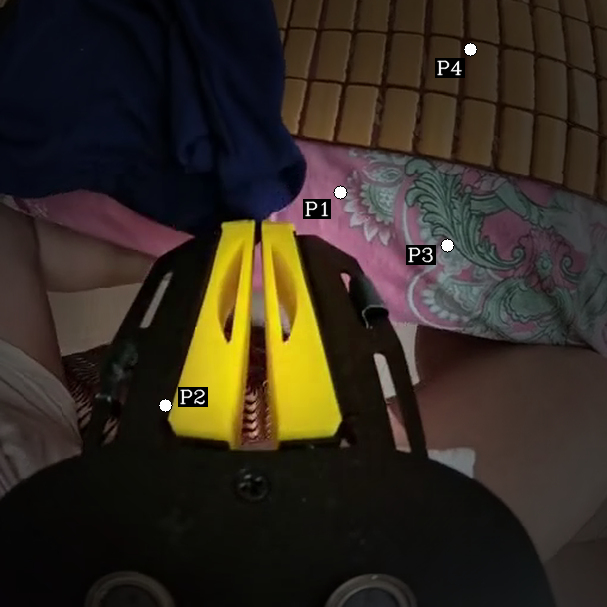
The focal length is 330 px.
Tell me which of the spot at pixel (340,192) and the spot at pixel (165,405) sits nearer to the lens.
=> It looks like the spot at pixel (165,405) is nearer.
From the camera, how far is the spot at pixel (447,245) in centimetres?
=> The depth is 18.9 centimeters.
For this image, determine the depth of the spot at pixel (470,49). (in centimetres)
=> 15.1 centimeters from the camera.
